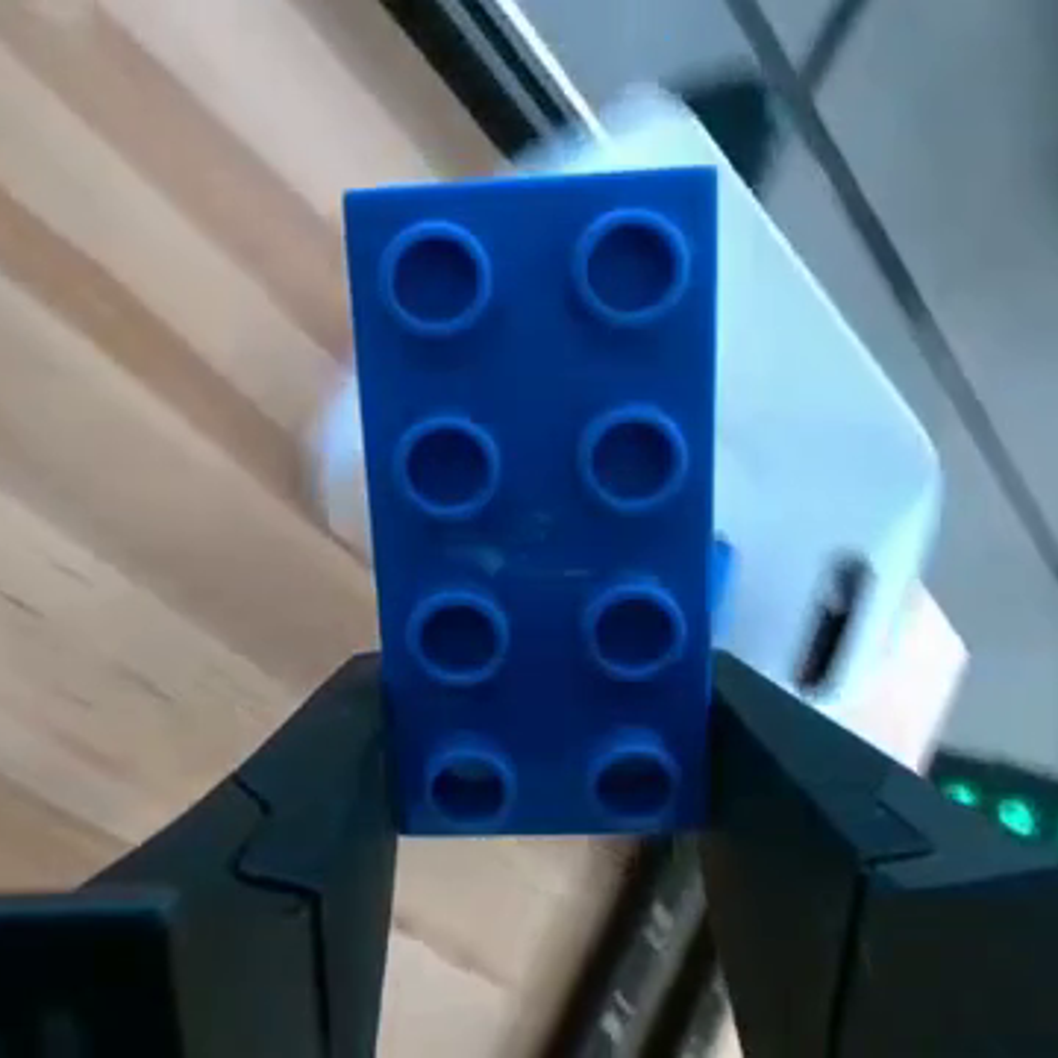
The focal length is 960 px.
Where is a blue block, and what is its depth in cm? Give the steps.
Pixel: (533, 498)
Opposite edges: (529, 176), (550, 834)
Span in pixels = √((550 − 529)² + (834 − 176)²) = 658 px
Actual span ≈ 6.1 cm
Distance = focal length × actual span ÷ span in pixels = 960 × 6.1 ÷ 658 = 8.9 cm
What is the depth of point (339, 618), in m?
0.299
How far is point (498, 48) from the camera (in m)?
0.311
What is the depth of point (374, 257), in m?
0.082
